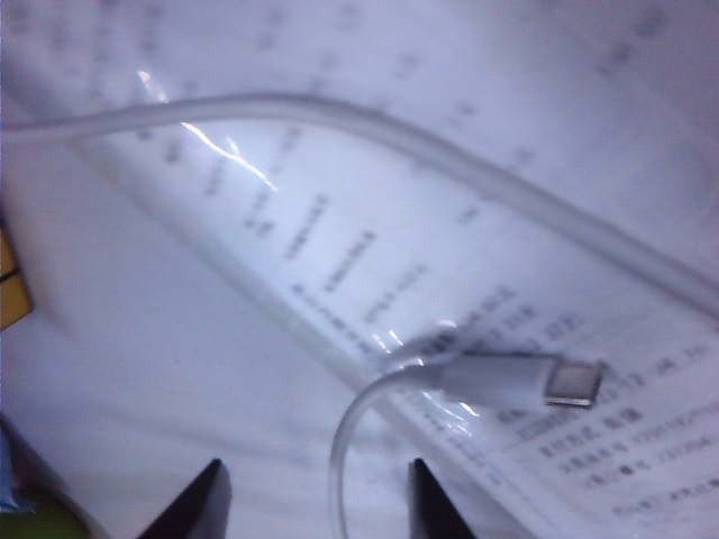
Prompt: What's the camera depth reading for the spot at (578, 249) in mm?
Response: about 80 millimeters

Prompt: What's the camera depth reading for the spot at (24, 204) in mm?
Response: about 157 millimeters

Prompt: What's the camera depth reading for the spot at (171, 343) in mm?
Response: about 158 millimeters

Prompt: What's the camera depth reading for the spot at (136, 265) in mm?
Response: about 145 millimeters

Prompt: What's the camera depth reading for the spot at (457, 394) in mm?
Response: about 98 millimeters

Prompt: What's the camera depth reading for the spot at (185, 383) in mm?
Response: about 166 millimeters

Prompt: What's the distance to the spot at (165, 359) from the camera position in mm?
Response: about 164 millimeters

